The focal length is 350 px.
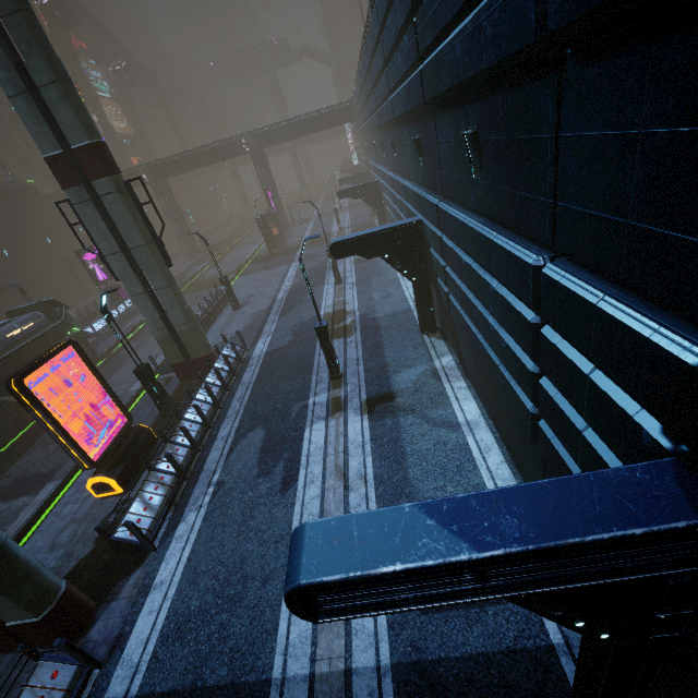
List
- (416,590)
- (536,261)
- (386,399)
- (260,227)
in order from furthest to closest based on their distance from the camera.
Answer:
(260,227) → (386,399) → (536,261) → (416,590)

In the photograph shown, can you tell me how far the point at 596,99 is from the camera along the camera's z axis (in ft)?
11.0

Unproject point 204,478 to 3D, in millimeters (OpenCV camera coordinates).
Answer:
(-4710, 4212, 11375)

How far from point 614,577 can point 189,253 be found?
5406 centimetres

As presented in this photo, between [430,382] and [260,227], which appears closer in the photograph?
[430,382]

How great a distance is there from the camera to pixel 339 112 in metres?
40.7

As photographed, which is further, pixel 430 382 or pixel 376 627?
pixel 430 382

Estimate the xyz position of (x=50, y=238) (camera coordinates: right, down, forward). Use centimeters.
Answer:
(-3651, -1355, 4272)

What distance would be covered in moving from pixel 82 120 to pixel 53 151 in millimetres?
1575

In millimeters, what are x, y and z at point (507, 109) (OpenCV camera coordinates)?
(2320, -3499, 5102)

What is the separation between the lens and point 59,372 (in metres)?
21.0

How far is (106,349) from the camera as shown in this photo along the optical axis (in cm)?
2595

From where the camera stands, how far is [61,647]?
22.2 feet

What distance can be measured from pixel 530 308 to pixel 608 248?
2.03 metres

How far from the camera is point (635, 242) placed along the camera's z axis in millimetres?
3266

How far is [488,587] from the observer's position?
300cm

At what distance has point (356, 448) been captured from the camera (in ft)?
35.4

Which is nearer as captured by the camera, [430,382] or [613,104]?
[613,104]

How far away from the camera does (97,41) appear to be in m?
61.2

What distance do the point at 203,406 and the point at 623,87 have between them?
14697mm

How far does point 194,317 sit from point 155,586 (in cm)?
1066

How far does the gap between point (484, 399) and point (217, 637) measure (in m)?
8.81

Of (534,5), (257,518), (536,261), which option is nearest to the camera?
(534,5)
